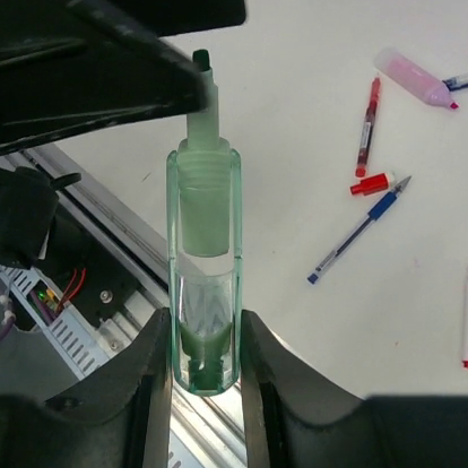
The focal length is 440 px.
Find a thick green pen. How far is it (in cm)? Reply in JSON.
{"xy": [204, 167], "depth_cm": 13.2}
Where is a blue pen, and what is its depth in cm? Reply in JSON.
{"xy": [384, 202], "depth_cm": 41.2}
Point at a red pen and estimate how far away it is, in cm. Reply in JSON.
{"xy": [370, 120], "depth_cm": 44.6}
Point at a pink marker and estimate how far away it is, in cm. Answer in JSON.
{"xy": [427, 88], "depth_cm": 43.2}
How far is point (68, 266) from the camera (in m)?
0.484
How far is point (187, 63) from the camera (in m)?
0.120
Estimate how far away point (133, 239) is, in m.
0.510
